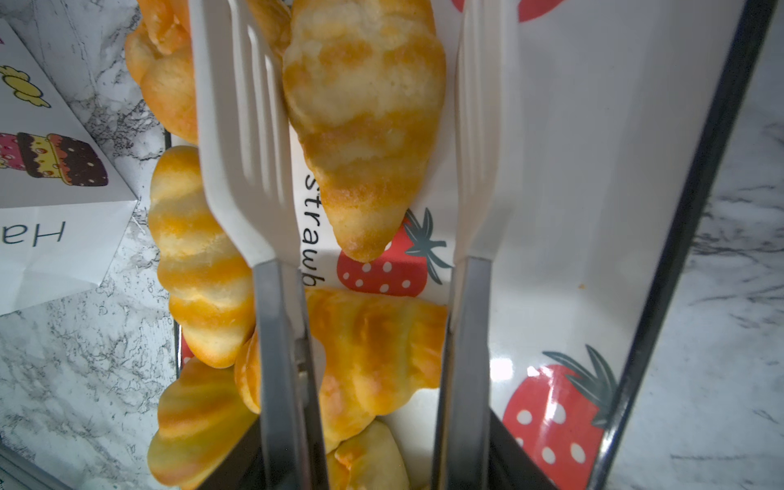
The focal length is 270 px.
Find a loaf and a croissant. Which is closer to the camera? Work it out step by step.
Loaf: pixel (205, 276), depth ≈ 15.4 cm
Croissant: pixel (363, 58), depth ≈ 9.7 cm
Comparison: 9.7 < 15.4
Closer to the camera: croissant
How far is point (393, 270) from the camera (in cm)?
15.2
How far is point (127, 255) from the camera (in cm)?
24.0
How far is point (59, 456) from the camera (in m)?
0.36
